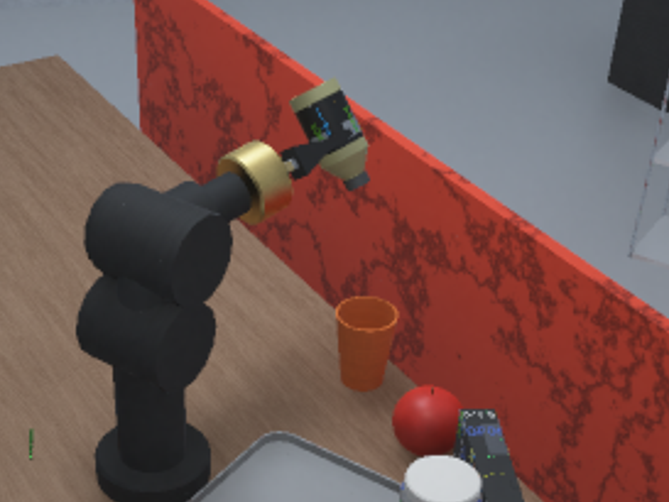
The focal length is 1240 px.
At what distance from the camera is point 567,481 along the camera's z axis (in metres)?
1.61

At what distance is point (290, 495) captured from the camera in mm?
1352

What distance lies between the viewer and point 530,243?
5.118ft

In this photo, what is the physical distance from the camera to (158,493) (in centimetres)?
130.7

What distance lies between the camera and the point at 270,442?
1.43 m

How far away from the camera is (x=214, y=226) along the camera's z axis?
1222 millimetres

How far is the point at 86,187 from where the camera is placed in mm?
1937

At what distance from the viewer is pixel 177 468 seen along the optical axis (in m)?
1.33

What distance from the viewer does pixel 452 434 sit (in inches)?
54.72
